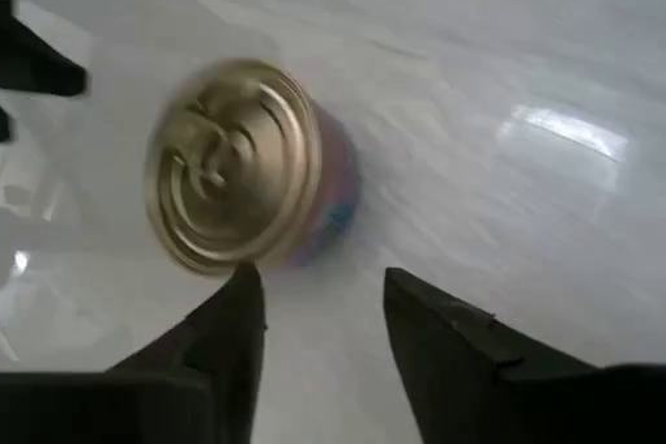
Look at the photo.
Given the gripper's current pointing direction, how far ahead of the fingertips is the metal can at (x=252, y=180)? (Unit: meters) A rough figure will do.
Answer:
0.06 m.
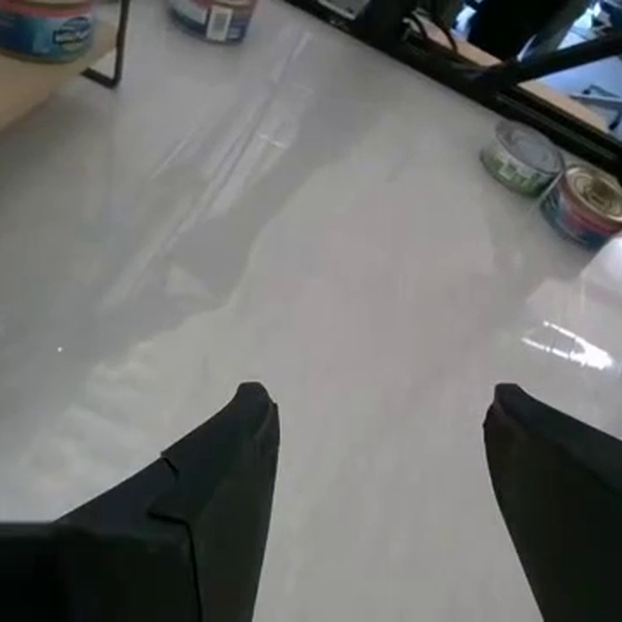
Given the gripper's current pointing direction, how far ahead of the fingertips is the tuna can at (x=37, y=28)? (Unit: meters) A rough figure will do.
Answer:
0.29 m.
